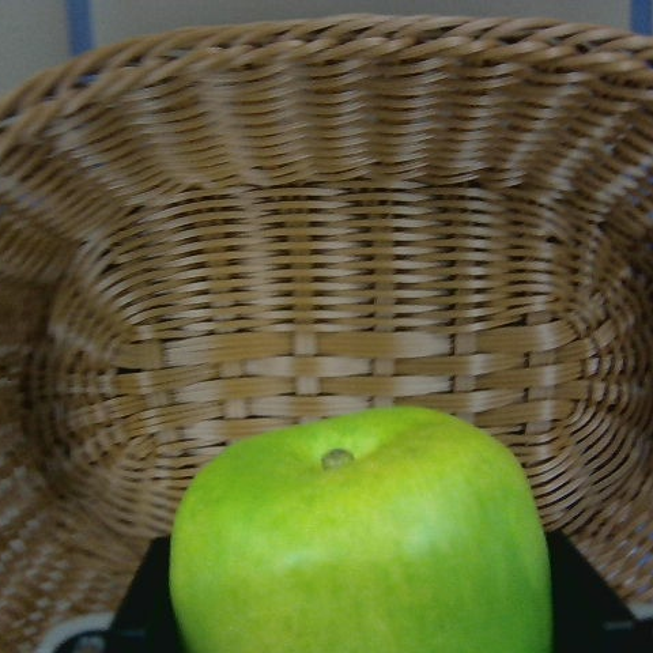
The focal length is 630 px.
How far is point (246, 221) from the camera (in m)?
0.258
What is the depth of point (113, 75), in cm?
19.8
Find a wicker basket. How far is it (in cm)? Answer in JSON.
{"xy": [207, 238], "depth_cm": 25.7}
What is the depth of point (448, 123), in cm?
23.5
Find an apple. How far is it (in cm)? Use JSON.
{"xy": [380, 529], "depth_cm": 12.2}
